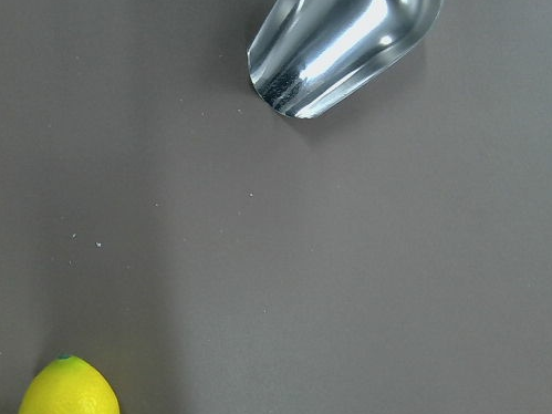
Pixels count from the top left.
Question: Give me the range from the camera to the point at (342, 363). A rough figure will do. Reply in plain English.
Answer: About 39cm from the camera.

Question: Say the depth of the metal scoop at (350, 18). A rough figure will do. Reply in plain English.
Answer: I'd say 36cm.

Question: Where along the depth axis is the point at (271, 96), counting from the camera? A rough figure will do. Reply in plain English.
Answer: That's 37cm.

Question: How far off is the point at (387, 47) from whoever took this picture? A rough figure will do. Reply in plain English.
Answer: Maybe 36cm.

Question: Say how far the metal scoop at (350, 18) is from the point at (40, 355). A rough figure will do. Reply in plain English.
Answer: Best guess: 33cm.

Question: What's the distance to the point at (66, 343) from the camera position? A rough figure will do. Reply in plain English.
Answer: Somewhere near 37cm.

